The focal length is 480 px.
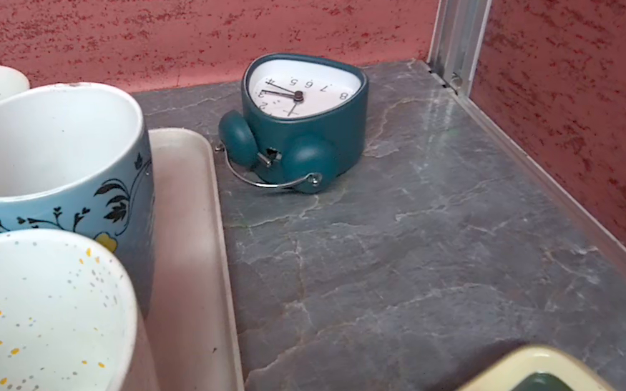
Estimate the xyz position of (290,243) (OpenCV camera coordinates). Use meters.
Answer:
(-0.016, 0.026, 0.292)

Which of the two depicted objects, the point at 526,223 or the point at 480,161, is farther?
the point at 480,161

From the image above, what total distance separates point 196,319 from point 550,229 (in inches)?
8.37

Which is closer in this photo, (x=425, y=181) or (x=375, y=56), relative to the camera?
(x=425, y=181)

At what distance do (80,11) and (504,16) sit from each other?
0.380 meters

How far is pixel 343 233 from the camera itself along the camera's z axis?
30.1 centimetres

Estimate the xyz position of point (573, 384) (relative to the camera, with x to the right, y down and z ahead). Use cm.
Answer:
(9.7, 6.8, 21.3)

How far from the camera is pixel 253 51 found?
470 mm

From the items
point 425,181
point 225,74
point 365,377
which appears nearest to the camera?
point 365,377

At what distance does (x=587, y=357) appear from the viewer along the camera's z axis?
0.252 metres

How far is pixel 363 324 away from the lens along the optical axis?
0.254 metres

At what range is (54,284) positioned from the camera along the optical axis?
6.34 inches

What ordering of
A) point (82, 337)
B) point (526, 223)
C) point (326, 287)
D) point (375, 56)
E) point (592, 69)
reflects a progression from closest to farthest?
1. point (82, 337)
2. point (326, 287)
3. point (526, 223)
4. point (592, 69)
5. point (375, 56)

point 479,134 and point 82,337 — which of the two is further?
point 479,134

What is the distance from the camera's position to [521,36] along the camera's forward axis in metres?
0.447

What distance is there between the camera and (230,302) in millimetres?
238

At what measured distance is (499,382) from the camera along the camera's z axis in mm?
213

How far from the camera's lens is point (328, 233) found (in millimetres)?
300

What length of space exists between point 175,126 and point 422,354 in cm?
24.6

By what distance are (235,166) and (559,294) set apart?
0.201 m

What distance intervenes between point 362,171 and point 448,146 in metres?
0.072

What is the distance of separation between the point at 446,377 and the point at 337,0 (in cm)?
34.1

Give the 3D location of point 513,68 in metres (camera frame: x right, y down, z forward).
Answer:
(0.171, -0.107, 0.464)
